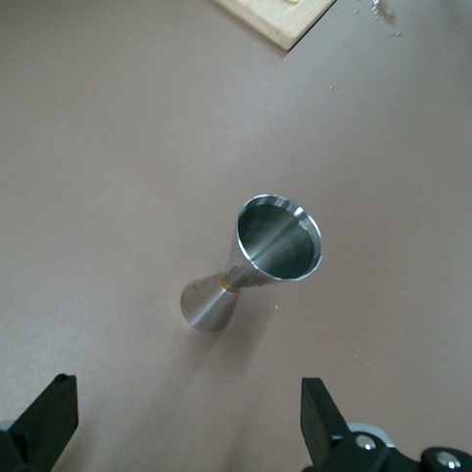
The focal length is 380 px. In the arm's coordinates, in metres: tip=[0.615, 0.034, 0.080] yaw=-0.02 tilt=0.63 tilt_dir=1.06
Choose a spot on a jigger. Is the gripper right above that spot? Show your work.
Jigger: pixel (275, 248)
Going straight down, the gripper lands at: (154, 397)
Error right in the picture ≈ 0.049 m
Error up in the picture ≈ 0.072 m
Picture right, in the arm's axes = (cos(yaw), sin(yaw)) = (cos(-0.02), sin(-0.02)) = (1.000, -0.020)
Picture up, in the arm's axes = (-sin(yaw), cos(yaw)) = (0.020, 1.000)
Move = error right × picture right + error up × picture up = 0.049 × (1.000, -0.020) + 0.072 × (0.020, 1.000) = (0.050, 0.071) m
Goal = tip + move = (0.615, 0.034) + (0.050, 0.071) = (0.665, 0.105) m
Length of the move = √(0.050² + 0.071²) = 0.087 m
Lined up (within 0.02 m)? 0.087 ≥ 0.02, so no
